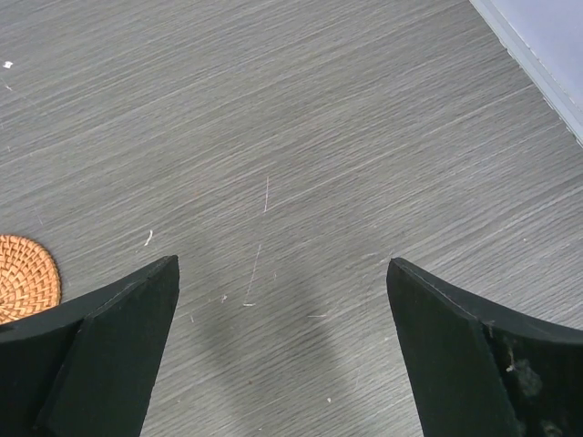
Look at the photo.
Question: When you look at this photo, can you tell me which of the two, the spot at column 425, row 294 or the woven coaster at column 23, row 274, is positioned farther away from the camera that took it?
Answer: Looks like the woven coaster at column 23, row 274.

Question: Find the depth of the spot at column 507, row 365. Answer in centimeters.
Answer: About 6.8 cm from the camera.

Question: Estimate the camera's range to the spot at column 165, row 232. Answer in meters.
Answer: Roughly 0.263 m from the viewpoint.

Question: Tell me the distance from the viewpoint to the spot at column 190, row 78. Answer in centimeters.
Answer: I'd estimate 29.9 cm.

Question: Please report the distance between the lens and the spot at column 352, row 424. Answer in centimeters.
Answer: Roughly 22.5 cm.

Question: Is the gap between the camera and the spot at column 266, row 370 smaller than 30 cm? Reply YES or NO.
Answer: YES

